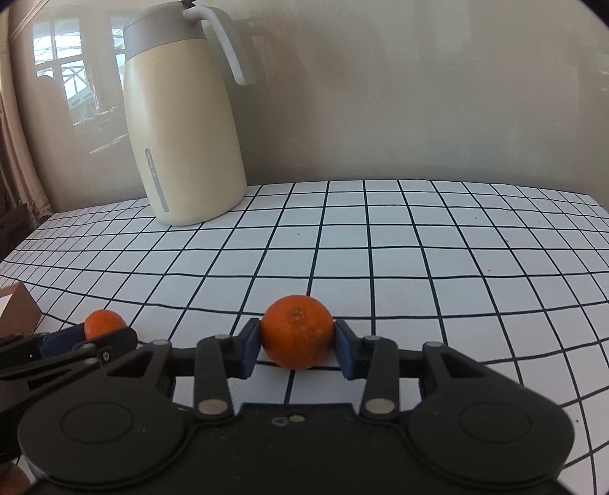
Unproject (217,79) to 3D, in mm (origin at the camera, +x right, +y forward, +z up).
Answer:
(-88, 257, 197)

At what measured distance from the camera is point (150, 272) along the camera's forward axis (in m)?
0.25

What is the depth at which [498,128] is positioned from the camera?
29.3 cm

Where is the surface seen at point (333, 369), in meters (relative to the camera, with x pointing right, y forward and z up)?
(0.020, 0.152, -0.063)

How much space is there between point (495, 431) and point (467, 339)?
0.13 m

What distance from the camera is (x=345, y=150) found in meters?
0.37

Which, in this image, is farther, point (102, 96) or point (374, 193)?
point (102, 96)

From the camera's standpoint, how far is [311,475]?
3.9 cm

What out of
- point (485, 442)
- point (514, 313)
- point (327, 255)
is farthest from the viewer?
point (327, 255)

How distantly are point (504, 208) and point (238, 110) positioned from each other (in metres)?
0.37

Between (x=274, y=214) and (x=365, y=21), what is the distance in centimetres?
27.6

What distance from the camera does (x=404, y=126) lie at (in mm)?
329

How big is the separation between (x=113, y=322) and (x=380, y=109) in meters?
0.37

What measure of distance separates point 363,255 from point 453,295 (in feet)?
0.27

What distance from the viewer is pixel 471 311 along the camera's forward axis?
0.544ft

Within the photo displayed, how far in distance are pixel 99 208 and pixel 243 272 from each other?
0.41 meters

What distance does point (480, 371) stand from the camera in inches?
2.59

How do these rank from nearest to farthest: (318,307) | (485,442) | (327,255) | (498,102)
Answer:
(485,442) < (318,307) < (327,255) < (498,102)

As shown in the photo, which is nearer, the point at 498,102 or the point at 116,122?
the point at 498,102

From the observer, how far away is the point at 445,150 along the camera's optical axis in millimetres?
334

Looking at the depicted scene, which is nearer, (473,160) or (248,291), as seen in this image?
(248,291)

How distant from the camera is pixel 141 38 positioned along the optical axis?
0.20m

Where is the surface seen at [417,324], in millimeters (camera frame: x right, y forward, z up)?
(76, 167, -42)
